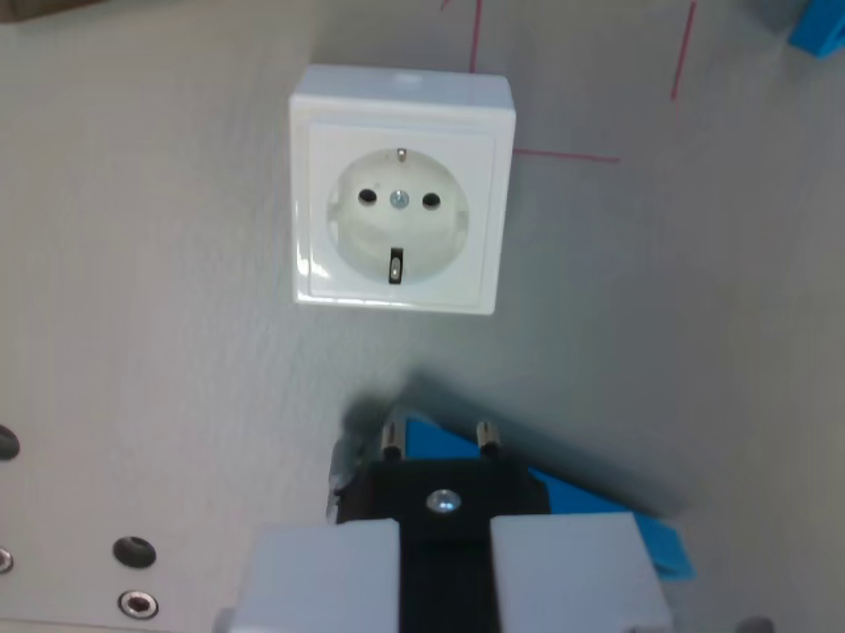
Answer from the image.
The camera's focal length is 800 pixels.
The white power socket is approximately 59 mm in width.
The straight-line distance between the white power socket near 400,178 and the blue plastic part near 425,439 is 105 mm.
